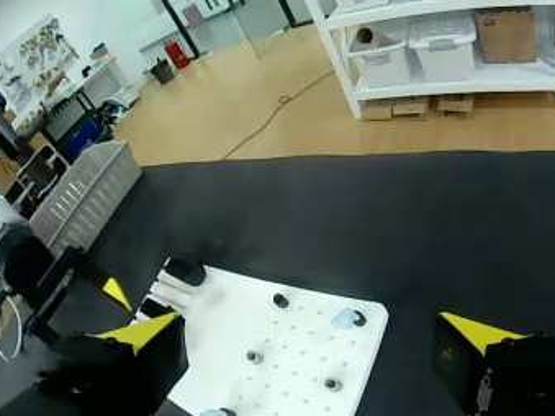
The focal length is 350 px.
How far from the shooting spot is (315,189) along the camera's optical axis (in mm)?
421

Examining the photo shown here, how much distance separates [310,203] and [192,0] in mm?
4191

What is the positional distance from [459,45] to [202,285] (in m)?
1.41

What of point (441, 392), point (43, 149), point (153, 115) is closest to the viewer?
point (441, 392)

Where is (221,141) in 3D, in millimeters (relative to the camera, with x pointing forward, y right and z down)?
(2305, -382, -445)

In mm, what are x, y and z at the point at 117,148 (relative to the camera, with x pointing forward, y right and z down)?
(701, -358, -128)

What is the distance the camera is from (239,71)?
310.4cm

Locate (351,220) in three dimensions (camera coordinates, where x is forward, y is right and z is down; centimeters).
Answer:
(36.2, 7.8, 1.3)

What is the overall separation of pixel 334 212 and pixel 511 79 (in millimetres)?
1402

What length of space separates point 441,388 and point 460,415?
2.7cm

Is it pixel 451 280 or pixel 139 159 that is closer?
pixel 451 280

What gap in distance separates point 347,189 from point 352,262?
102mm

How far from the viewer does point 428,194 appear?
335mm

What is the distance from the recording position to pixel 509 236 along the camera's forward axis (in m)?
0.26

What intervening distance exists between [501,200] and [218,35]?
14.120 ft

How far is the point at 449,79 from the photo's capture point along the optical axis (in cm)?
136.9

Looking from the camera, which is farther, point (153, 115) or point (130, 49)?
point (130, 49)

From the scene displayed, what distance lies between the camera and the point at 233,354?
312 mm

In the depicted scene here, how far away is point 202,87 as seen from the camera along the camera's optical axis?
326.4cm

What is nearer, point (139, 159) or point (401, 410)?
point (401, 410)

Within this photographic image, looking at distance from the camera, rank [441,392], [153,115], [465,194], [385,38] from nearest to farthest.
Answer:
[441,392]
[465,194]
[385,38]
[153,115]

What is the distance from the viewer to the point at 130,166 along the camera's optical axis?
67.4 centimetres

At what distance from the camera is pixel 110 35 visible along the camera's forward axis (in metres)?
3.94
